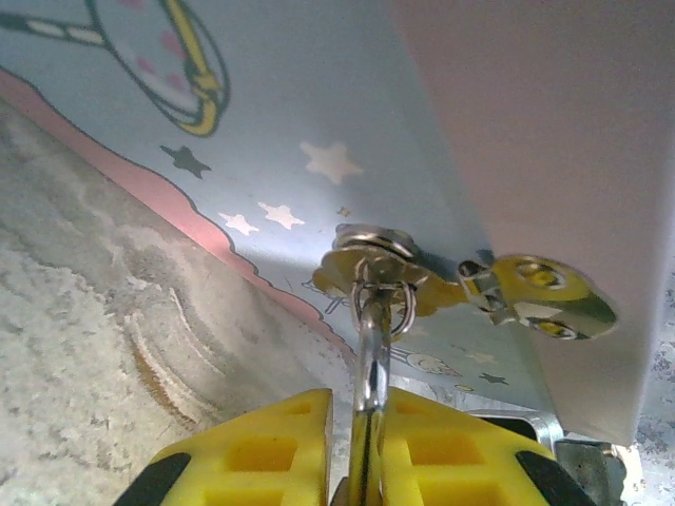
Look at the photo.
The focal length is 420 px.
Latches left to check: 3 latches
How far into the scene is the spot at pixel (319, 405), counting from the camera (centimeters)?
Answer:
about 8.0 cm
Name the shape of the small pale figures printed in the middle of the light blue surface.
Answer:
Five-pointed stars
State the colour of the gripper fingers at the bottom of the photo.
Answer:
Yellow
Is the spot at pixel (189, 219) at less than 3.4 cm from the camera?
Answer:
no
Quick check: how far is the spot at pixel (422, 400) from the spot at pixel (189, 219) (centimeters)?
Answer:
about 5.6 cm
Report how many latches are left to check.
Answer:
There are 3 latches left to check.
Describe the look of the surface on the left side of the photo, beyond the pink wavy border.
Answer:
It is a mottled grey and off-white surface with rough, stone-like patches and streaks.
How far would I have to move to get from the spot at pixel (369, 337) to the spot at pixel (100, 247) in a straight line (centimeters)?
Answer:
about 4.7 cm
